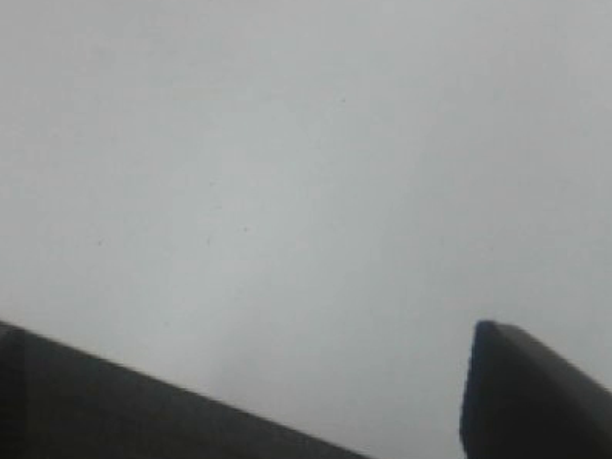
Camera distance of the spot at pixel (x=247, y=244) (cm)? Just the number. 30.6
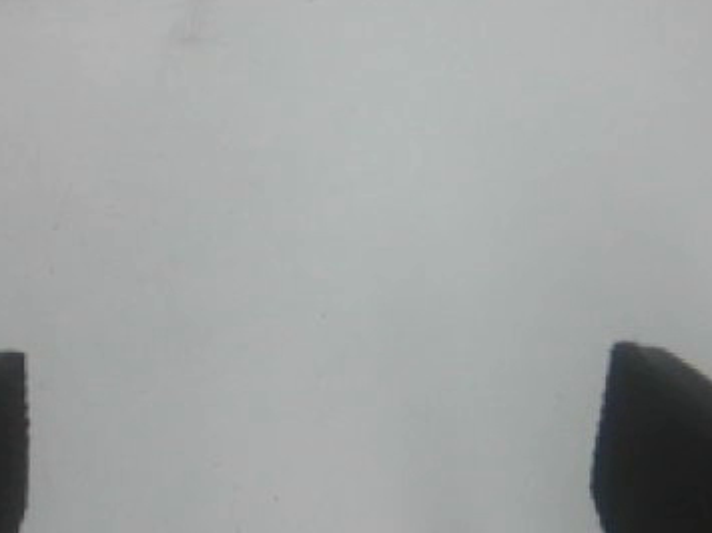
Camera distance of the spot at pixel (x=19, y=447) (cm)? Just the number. 11.8
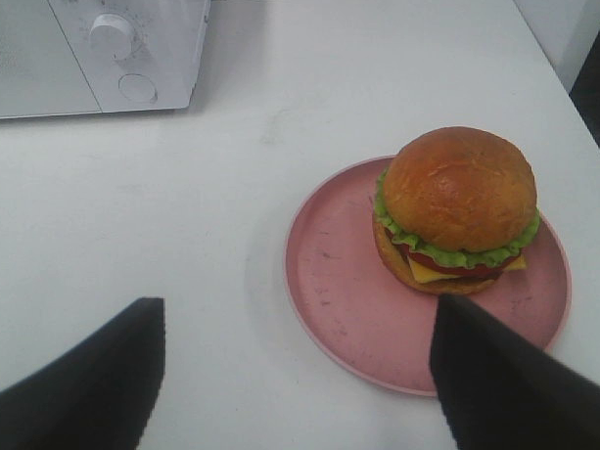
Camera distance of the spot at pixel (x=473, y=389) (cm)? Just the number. 10.0
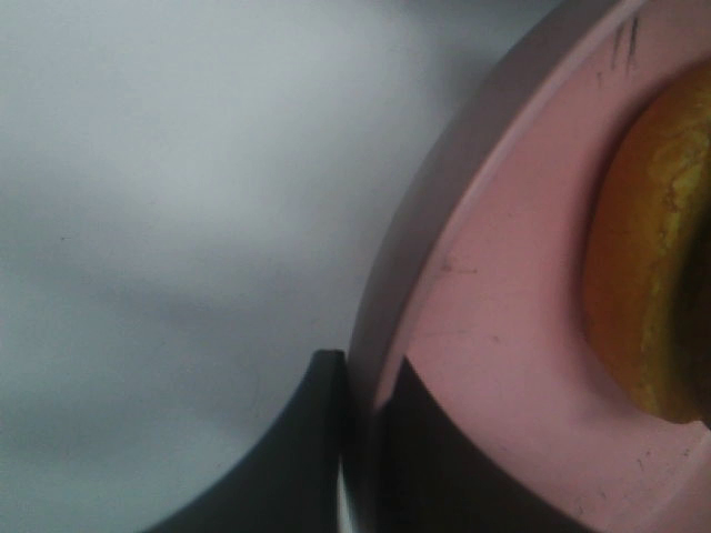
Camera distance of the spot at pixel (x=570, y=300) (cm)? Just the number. 14.4
